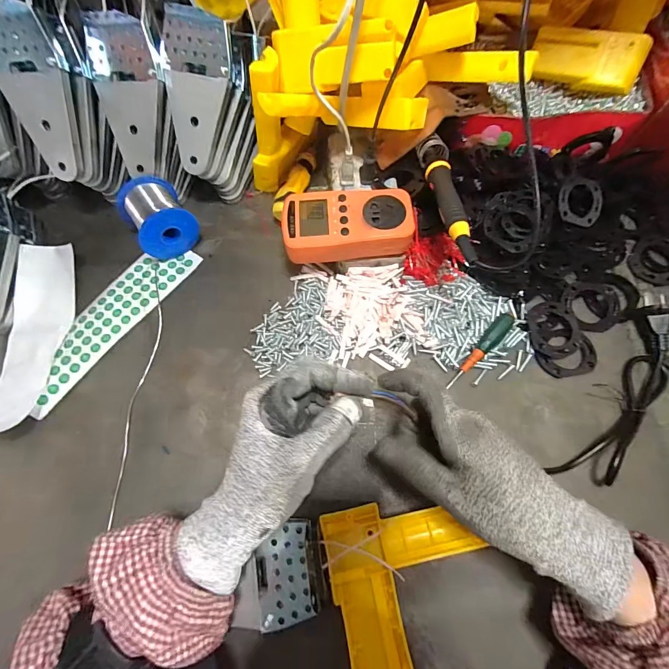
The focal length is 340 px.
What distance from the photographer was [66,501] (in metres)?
0.297

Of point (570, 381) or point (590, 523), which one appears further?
point (570, 381)

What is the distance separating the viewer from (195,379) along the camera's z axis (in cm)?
34.0

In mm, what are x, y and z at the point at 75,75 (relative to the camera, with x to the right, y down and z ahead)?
(-249, -248, 324)

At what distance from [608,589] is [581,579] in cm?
1.2

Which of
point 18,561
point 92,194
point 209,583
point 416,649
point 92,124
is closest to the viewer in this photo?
point 209,583

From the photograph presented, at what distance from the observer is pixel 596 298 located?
36.4 cm

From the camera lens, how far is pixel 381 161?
1.251 feet

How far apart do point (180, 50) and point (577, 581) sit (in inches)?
20.61

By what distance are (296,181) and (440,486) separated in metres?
0.353

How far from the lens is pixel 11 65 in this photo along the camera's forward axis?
0.309 m

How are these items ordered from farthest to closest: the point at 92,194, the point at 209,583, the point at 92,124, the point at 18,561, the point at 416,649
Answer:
the point at 92,194, the point at 92,124, the point at 18,561, the point at 416,649, the point at 209,583

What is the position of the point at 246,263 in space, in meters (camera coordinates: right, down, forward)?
(-0.101, -0.082, 0.390)

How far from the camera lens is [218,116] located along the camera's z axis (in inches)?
13.82

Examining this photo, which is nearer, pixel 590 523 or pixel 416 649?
pixel 590 523

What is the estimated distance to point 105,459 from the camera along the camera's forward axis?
308mm

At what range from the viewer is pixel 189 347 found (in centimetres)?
34.9

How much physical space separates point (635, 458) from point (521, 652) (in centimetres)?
19.1

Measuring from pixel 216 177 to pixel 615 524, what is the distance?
46.3 centimetres

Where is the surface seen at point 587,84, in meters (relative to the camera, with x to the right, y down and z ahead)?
(0.284, -0.281, 0.379)

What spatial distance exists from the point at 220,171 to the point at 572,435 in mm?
457

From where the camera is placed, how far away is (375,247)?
0.331m

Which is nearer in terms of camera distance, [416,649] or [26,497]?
[416,649]
